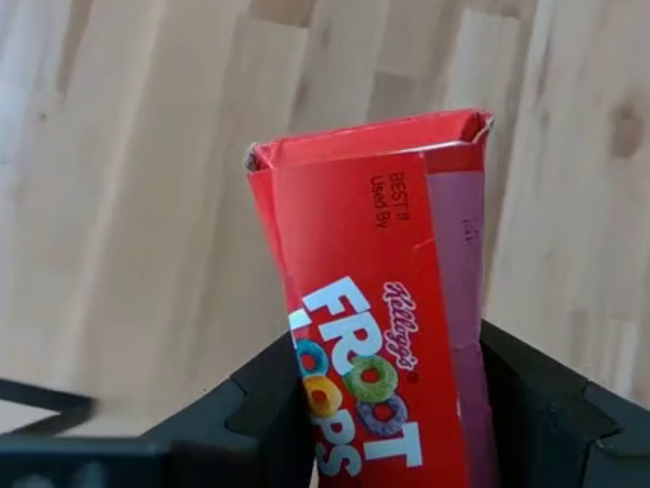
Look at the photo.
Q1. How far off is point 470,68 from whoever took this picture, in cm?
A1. 29.0 centimeters

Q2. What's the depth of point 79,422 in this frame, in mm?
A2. 278 millimeters

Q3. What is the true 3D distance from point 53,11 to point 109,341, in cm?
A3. 20.4 centimeters

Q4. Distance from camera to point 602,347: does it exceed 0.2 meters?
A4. yes

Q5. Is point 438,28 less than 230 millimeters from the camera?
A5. no

